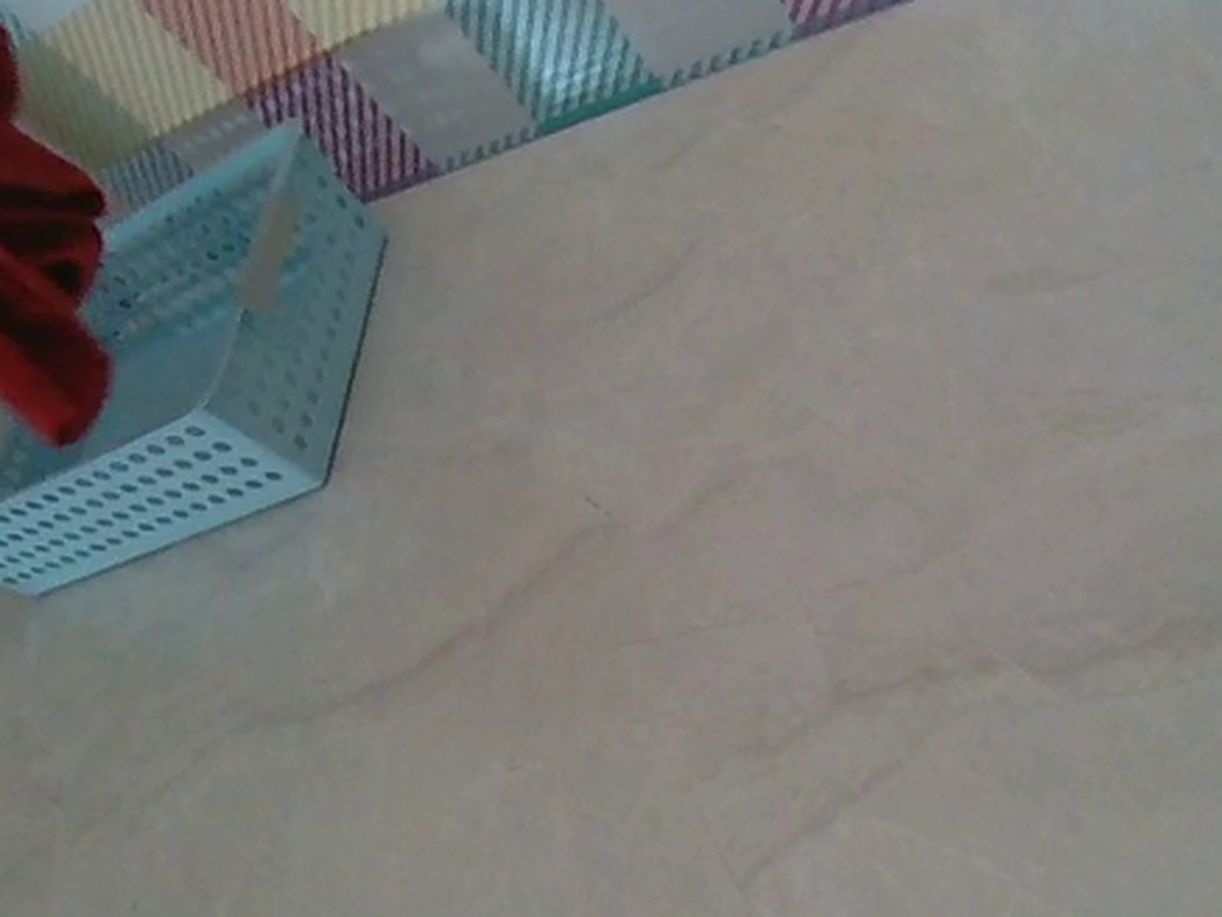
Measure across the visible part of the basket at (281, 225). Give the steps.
True span ≈ 31.7 cm
Edges: (4, 585), (359, 202)
Apparent span = sqrt((359 - 4)^2 + (585 - 202)^2) = 522 px
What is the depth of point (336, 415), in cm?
59.1
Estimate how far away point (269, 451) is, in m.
0.543
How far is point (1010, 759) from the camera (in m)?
0.321
